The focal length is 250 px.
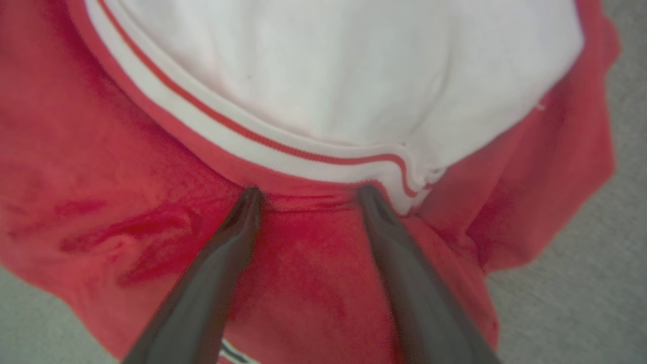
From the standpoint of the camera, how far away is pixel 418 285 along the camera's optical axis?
65 mm

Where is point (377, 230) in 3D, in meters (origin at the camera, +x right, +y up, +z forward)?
(0.019, -0.019, 0.082)

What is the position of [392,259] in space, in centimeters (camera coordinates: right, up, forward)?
(2.2, -2.6, 7.5)

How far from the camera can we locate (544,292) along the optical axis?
0.286 feet

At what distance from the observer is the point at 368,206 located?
0.297 ft

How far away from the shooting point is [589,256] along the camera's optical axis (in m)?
0.08

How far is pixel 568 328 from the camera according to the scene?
0.09 metres

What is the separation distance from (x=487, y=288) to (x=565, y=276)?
29 millimetres

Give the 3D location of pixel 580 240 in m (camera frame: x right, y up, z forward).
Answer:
(0.093, -0.024, 0.084)

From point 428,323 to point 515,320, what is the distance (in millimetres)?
62

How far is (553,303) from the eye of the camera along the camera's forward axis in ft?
0.29

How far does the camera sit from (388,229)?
0.266ft

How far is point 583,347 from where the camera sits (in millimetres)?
88

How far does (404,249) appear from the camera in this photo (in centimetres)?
7.4
